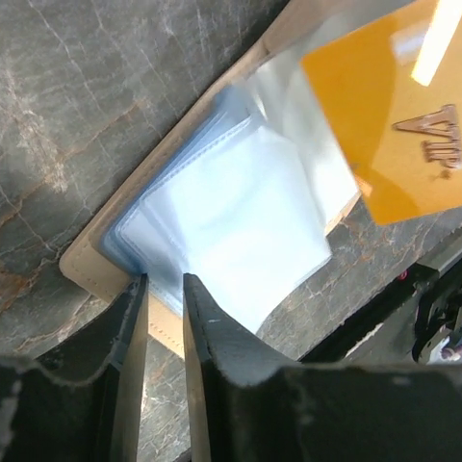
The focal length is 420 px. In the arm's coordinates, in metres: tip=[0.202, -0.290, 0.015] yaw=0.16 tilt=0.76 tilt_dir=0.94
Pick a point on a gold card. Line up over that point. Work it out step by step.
Gold card: at (433, 82)
Where the gripper would land: (163, 284)
Offset right in the picture: about 0.053 m
Offset up in the picture: about 0.069 m
Picture right, in the arm's axes = (cos(yaw), sin(yaw)) = (cos(0.16), sin(0.16)) = (0.987, 0.159)
Picture up, in the arm's axes = (-sin(yaw), cos(yaw)) = (-0.159, 0.987)
Move = offset right * picture right + offset up * picture up = 0.053 * (0.987, 0.159) + 0.069 * (-0.159, 0.987) = (0.041, 0.077) m
New position = tip + move = (0.202, -0.290) + (0.041, 0.077) = (0.243, -0.213) m
Distance to move = sqrt(0.041^2 + 0.077^2) = 0.087 m
Lined up to begin with (within 0.02 m)? 0.087 >= 0.02, so no
